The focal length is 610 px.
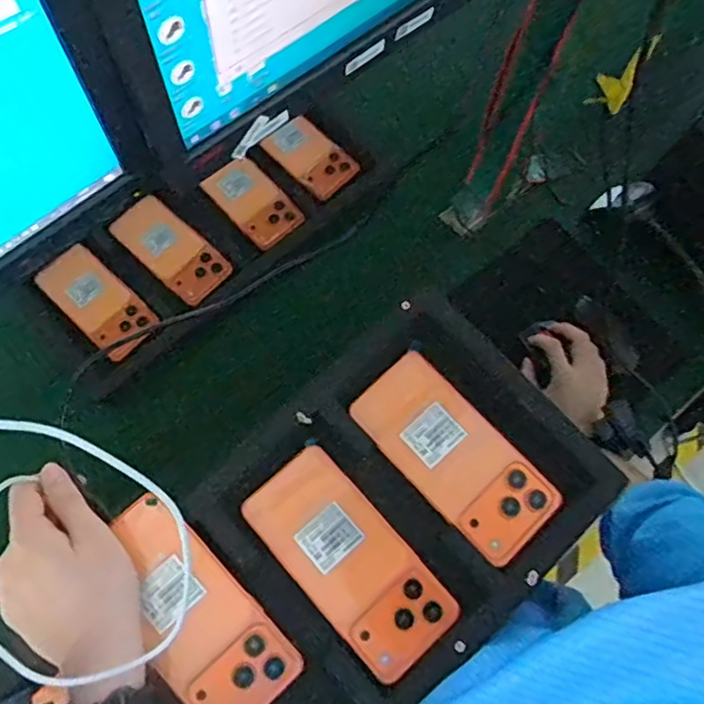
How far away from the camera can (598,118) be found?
0.655m

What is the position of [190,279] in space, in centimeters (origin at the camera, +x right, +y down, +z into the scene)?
(-20.2, -9.1, 77.2)

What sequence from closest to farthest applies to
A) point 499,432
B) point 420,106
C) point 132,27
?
point 132,27
point 499,432
point 420,106

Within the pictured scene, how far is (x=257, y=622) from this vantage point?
42.5 cm

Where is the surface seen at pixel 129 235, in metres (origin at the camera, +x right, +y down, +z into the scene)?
(-0.282, -0.148, 0.779)

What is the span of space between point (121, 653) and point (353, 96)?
678mm

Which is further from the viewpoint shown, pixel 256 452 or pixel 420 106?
pixel 420 106

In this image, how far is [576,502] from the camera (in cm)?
44.9

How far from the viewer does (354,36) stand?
35.2cm

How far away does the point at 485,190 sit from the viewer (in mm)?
770

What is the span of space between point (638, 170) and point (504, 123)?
6.51 inches

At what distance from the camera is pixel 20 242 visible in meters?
0.318

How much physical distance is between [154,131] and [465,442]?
0.994ft

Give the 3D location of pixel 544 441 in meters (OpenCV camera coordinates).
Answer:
(0.146, 0.067, 0.465)

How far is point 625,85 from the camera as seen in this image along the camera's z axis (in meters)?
0.591

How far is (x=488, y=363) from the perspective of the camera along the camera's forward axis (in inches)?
18.96

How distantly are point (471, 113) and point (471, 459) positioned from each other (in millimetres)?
439

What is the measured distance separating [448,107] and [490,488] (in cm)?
47.4

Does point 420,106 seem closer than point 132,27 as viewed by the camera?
No

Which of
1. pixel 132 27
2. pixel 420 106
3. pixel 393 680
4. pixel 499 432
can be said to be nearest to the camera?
pixel 132 27

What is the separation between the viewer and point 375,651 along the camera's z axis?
426 millimetres

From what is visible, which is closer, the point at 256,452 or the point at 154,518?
the point at 154,518

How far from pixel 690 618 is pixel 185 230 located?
2.187 ft
